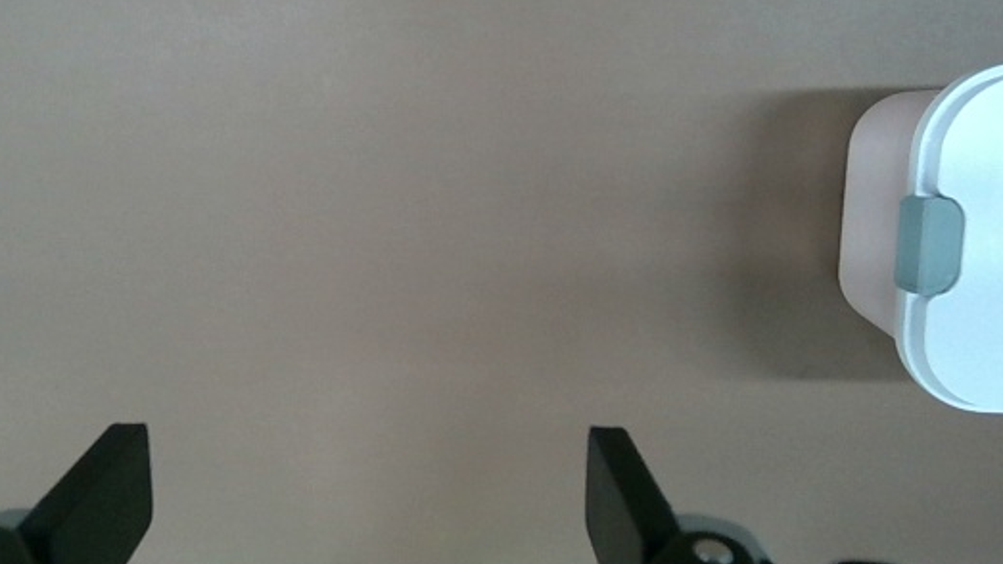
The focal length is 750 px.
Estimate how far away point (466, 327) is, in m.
0.668
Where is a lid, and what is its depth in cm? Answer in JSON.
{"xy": [959, 215], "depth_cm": 48.3}
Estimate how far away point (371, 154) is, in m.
0.651
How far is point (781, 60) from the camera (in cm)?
62.6
